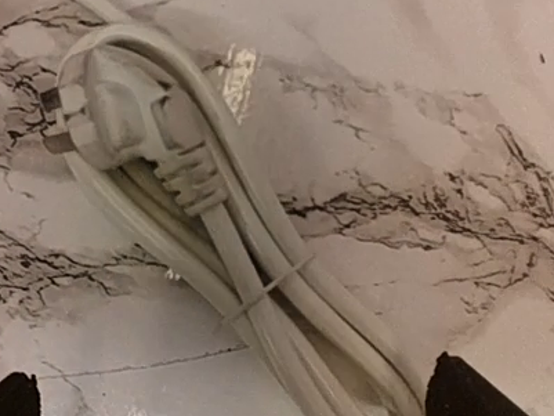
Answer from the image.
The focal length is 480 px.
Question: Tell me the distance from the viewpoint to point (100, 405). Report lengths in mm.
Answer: Maybe 147 millimeters.

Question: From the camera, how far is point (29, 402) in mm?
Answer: 93 millimeters, roughly.

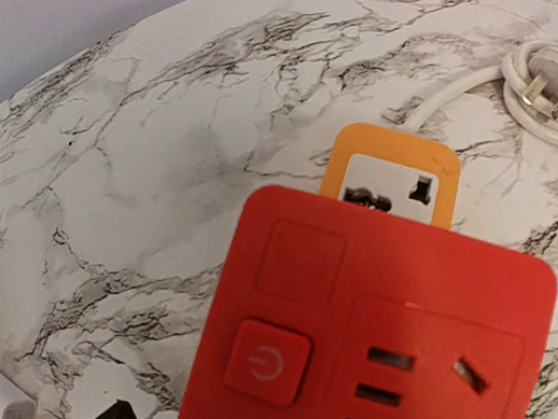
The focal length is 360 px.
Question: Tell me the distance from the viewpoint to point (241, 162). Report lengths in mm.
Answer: Maybe 175 millimeters.

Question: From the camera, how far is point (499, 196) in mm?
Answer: 146 millimeters, roughly.

